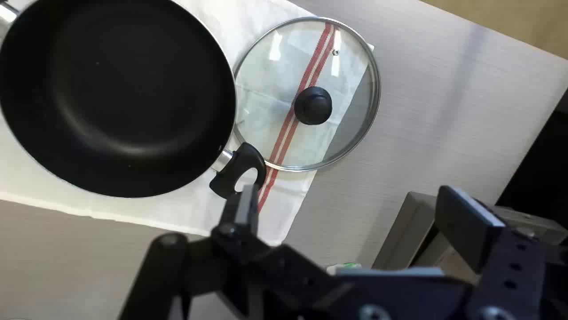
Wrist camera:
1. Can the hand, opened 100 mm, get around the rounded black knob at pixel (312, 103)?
yes
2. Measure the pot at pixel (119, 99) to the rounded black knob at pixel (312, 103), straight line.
~272 mm
